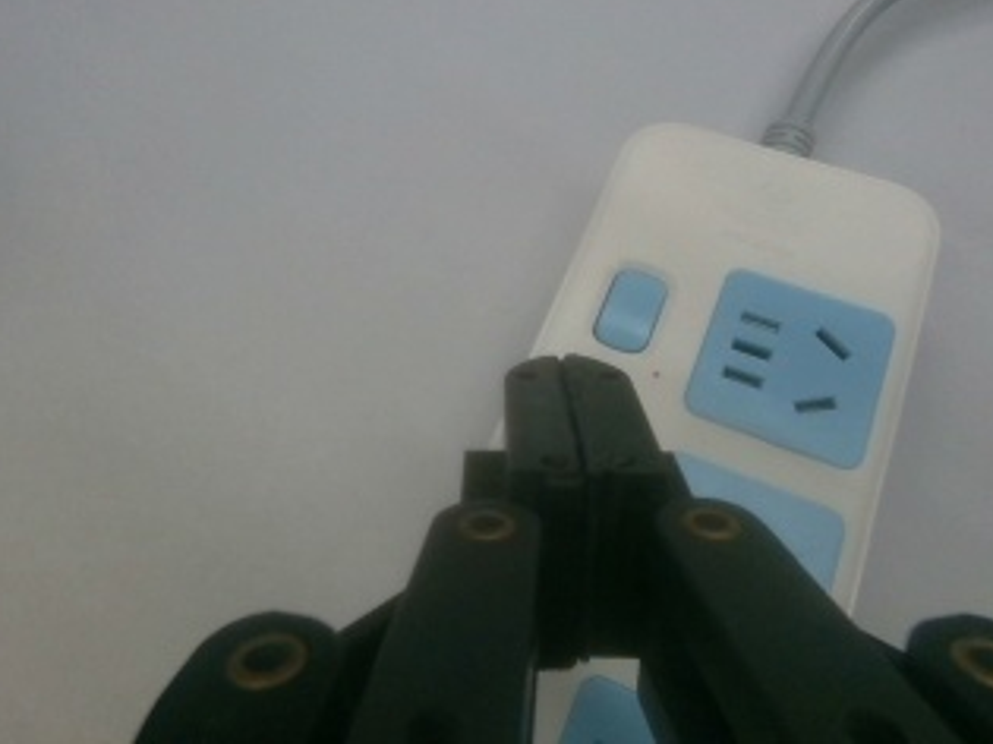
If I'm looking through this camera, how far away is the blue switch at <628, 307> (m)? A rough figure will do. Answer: About 0.14 metres from the camera.
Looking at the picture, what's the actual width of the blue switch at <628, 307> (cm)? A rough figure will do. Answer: roughly 1 centimetre
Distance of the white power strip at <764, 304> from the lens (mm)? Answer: About 140 millimetres from the camera.
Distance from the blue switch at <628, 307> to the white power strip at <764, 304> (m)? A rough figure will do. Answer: approx 0.03 metres
